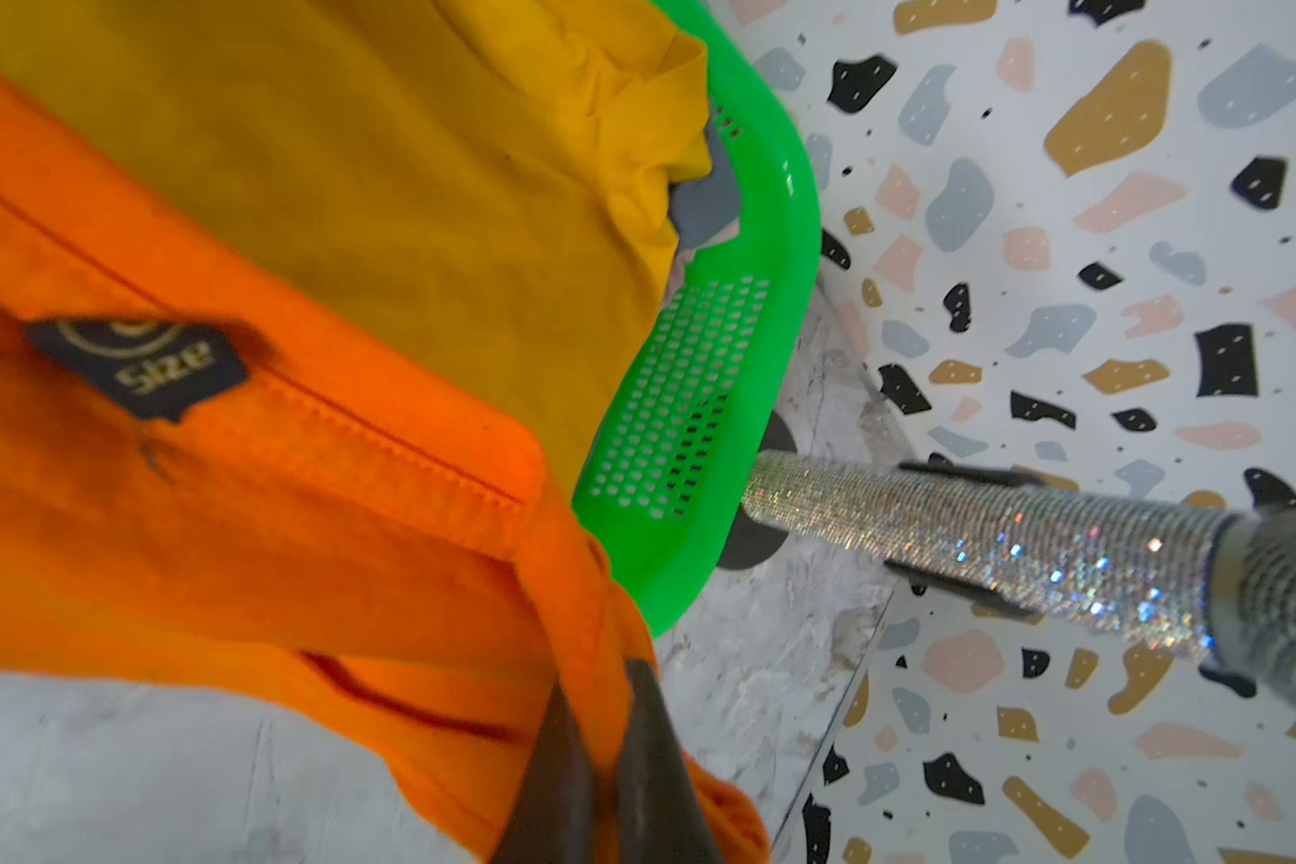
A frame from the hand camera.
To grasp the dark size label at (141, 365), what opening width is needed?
12 millimetres
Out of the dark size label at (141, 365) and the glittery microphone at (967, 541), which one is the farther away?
the glittery microphone
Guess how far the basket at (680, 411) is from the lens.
280 millimetres
